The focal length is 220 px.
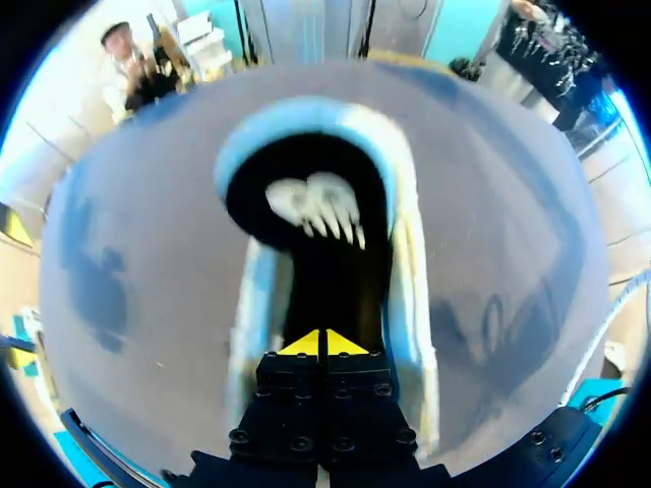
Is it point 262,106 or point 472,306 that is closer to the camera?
point 472,306

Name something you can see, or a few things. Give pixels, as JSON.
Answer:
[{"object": "shoe", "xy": [407, 295]}]

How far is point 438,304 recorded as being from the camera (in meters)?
0.163

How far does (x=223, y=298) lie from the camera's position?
16.6 cm

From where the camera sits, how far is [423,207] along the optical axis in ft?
0.597

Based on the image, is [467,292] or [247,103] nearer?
[467,292]

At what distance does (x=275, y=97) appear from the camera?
0.215m

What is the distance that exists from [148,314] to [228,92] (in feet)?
0.989

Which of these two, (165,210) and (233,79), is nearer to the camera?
(165,210)

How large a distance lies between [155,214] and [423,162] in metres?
0.297

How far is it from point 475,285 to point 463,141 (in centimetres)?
17.4

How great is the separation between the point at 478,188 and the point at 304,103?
22.2 cm

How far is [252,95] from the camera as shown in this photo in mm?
218

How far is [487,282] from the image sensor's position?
0.166 m

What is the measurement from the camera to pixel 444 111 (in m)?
0.214

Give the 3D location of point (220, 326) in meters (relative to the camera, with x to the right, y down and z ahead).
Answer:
(-0.089, 0.067, 0.161)

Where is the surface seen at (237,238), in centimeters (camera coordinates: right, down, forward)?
(-7.5, -0.9, 17.7)

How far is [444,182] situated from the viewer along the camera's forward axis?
0.188 m
